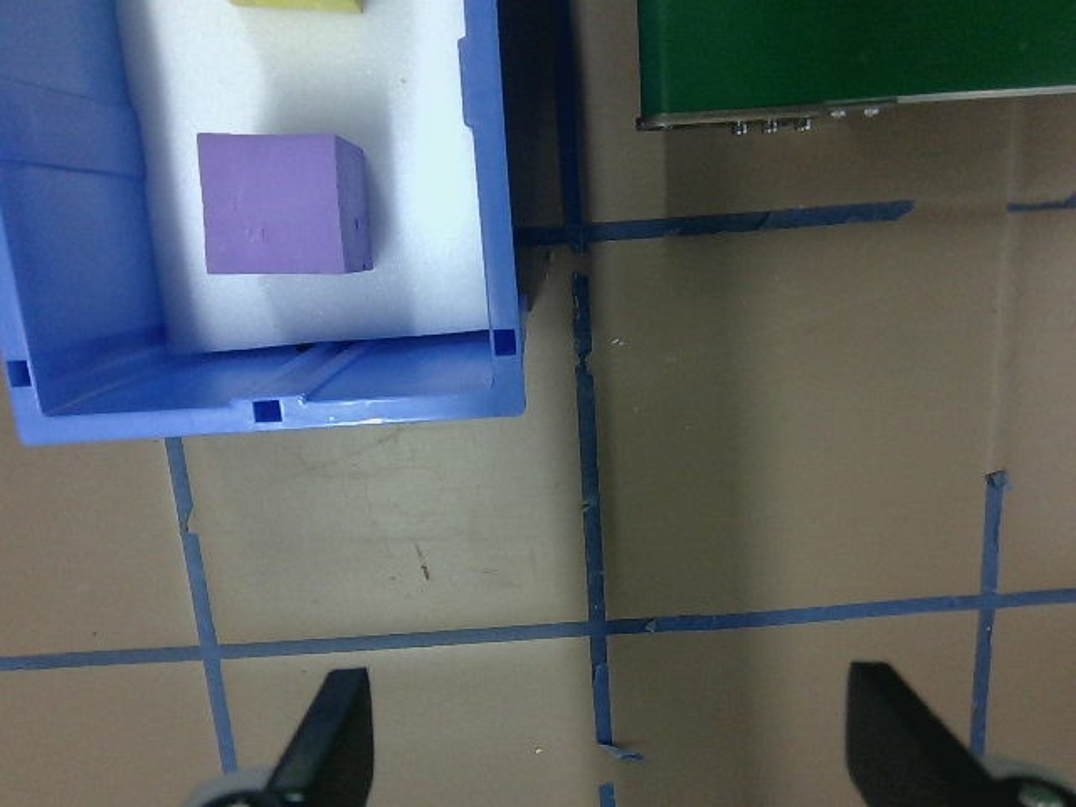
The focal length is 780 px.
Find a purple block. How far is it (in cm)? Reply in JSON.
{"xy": [281, 194], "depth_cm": 33.2}
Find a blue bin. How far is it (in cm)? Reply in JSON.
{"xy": [94, 374], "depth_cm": 34.1}
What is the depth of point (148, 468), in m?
0.459
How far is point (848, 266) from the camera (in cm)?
43.0
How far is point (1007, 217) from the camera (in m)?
0.423
